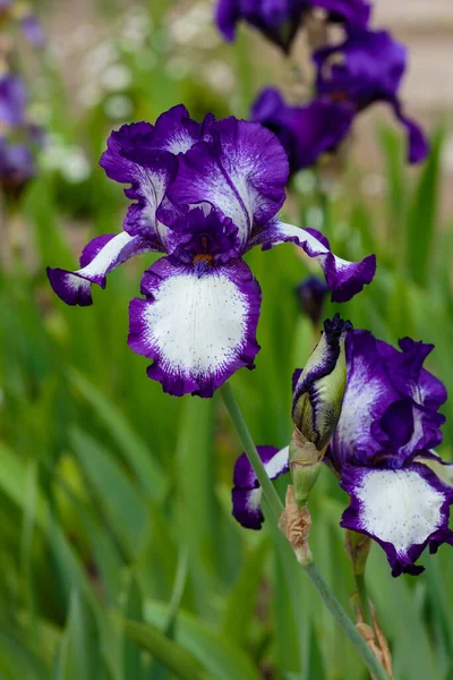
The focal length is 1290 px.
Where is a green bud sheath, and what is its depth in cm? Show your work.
Pixel: (318, 407)
Opposite edges: (298, 504), (336, 314)
Apparent span = √((336 - 298)² + (504 - 314)²) = 194 px
True span ≈ 7.5 cm
Distance = focal length × true span / apparent span = 1290 × 7.5 / 194 = 49.9 cm
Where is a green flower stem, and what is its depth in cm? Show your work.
Pixel: (251, 450)
Opposite edges: (223, 385), (278, 520)
Apparent span = √((278 - 223)² + (520 - 385)²) = 146 px
True span ≈ 5.6 cm
Distance = focal length × true span / apparent span = 1290 × 5.6 / 146 = 49.5 cm
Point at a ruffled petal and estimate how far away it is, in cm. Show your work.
Pixel: (386, 404)
Opposite edges: (378, 461), (401, 340)
Apparent span = √((401 - 378)² + (461 - 340)²) = 123 px
True span ≈ 5.2 cm
Distance = focal length × true span / apparent span = 1290 × 5.2 / 123 = 54.5 cm
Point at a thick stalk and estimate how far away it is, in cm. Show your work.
Pixel: (362, 597)
Opposite edges: (358, 574), (368, 625)
Apparent span = √((368 - 358)² + (625 - 574)²) = 52 px
True span ≈ 2.2 cm
Distance = focal length × true span / apparent span = 1290 × 2.2 / 52 = 54.6 cm
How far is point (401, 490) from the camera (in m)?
0.509
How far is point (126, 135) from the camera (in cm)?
49.8
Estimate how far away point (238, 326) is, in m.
0.464
